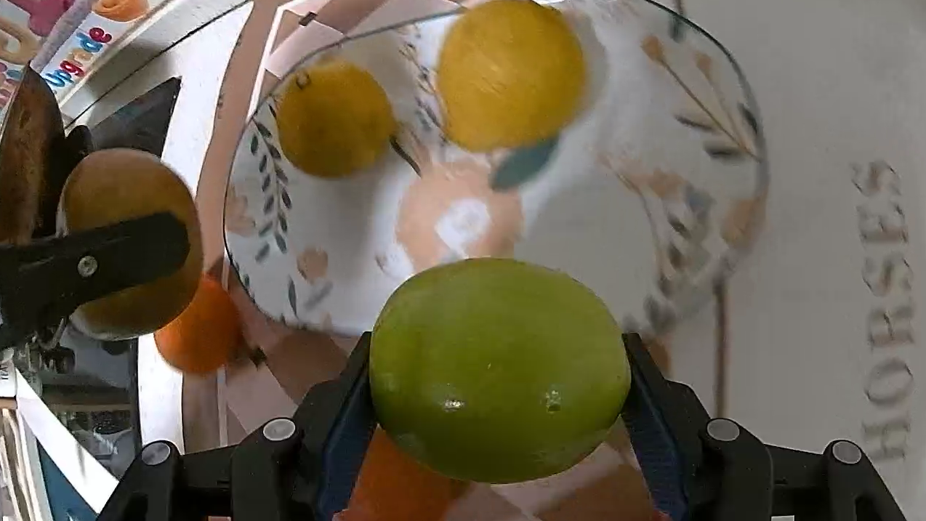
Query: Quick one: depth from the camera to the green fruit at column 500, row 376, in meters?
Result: 0.083 m
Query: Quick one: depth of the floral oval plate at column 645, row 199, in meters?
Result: 0.184 m
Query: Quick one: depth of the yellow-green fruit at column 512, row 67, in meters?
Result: 0.155 m
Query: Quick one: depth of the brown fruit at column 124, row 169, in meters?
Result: 0.105 m
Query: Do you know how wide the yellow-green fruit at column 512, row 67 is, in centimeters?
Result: 5.8 cm
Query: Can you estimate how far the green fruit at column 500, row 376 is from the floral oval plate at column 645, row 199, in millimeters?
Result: 125 mm
